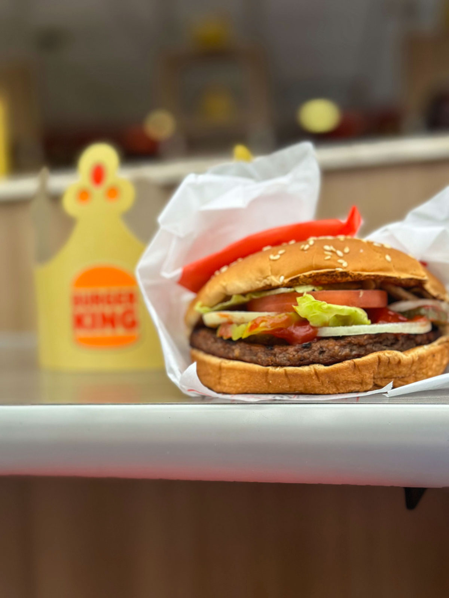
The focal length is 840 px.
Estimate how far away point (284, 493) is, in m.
0.381
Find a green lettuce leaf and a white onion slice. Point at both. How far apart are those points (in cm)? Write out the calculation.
Green lettuce leaf: pixel (251, 296), depth: about 38.8 cm
White onion slice: pixel (376, 328), depth: about 36.7 cm
Offset across the image: about 5.6 cm
Depth offset = 38.8 - 36.7 = 2.1 cm
Distance = sqrt(offset across the image^2 + depth offset^2) = sqrt(5.6^2 + 2.1^2) = 6.0 cm
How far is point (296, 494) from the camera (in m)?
0.380
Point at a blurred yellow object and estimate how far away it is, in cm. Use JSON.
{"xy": [96, 280], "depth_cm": 47.4}
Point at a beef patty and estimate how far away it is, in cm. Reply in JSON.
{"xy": [307, 349], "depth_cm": 36.4}
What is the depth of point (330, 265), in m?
0.367
